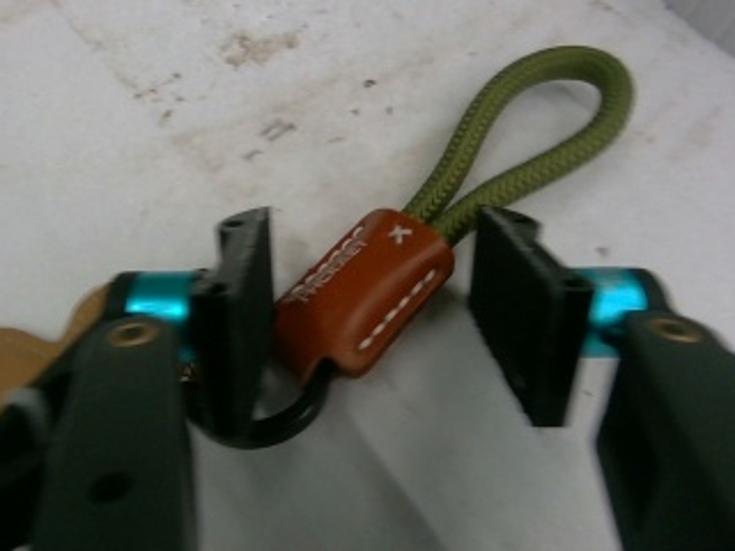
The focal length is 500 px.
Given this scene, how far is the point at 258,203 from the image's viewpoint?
11.9cm

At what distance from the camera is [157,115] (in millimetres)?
130

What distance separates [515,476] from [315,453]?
0.038 meters

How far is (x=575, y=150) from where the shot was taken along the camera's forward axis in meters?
0.118

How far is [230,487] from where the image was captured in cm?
9.3

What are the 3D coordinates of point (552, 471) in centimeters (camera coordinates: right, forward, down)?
(3.5, 9.7, 3.7)

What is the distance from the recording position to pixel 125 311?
77mm

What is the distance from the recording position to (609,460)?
0.233ft

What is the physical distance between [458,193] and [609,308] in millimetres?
52

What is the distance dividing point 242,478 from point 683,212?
0.114m

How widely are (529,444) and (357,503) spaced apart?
35 millimetres

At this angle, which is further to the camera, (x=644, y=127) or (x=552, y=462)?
(x=644, y=127)

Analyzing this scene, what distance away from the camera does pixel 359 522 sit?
3.63 inches

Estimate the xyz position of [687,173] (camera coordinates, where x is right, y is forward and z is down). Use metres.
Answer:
(0.077, 0.125, -0.025)

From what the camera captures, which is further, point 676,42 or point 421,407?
point 676,42

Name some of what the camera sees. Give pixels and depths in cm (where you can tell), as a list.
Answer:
- brass-coloured tag (8,354): 9.6 cm
- black ring (272,432)

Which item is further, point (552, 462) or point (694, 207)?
point (694, 207)

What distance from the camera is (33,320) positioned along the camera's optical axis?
0.106 meters
